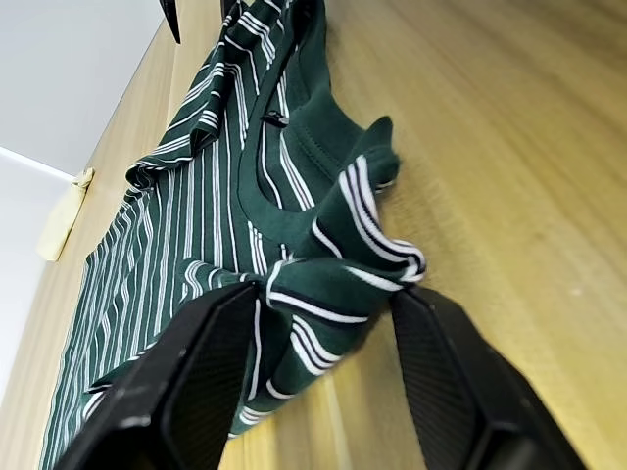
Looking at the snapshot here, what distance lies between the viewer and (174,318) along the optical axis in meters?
0.071

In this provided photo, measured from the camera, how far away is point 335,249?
0.091 meters

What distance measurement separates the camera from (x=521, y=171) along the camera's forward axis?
3.57 inches

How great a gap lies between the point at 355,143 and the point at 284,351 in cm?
9.1

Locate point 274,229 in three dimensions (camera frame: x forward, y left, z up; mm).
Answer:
(146, 21, 12)

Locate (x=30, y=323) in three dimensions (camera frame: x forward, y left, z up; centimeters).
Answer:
(55.9, 54.5, -13.2)

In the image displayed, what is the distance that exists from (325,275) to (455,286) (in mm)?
41

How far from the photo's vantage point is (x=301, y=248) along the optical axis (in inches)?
3.76

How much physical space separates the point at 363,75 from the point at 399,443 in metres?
0.159

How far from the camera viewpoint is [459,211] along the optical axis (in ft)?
0.325

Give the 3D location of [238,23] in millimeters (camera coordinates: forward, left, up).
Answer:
(237, 63, 184)

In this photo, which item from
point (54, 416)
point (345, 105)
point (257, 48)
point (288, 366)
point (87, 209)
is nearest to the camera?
point (288, 366)

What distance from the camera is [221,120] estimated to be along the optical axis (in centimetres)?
24.1

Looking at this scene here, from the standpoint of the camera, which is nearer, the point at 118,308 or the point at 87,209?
the point at 118,308

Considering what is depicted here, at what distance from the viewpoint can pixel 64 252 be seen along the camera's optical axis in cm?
56.2

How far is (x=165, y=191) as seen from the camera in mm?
282

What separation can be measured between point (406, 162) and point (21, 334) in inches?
32.24

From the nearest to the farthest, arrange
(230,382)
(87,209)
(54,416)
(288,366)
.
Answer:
(230,382) → (288,366) → (54,416) → (87,209)

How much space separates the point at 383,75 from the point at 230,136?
0.419 feet

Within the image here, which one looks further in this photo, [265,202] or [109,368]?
[109,368]

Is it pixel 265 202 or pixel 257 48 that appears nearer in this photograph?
pixel 265 202

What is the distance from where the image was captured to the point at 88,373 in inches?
10.69

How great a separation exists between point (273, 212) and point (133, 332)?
0.169 meters
